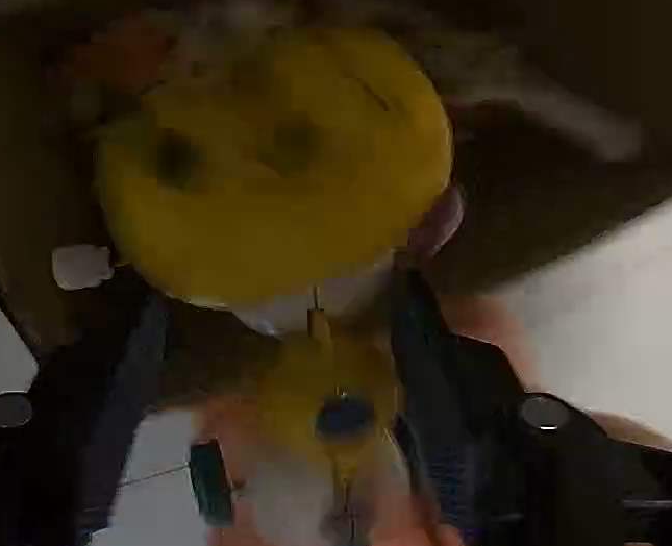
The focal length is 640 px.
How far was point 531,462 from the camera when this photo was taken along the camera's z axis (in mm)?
75

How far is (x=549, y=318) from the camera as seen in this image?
0.744 meters

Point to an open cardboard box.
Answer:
(587, 44)

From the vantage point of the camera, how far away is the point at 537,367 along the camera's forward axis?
760 millimetres

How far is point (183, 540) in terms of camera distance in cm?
71.8

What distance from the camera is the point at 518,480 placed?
76mm

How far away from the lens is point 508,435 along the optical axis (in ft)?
0.260

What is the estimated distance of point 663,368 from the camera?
0.835 m

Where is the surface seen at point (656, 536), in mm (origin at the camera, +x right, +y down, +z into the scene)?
(41, 36, 70)

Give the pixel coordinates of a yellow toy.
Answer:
(274,159)

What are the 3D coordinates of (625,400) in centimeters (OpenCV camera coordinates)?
(40.3, 19.4, 82.6)

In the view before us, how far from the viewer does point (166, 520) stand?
70.5 cm
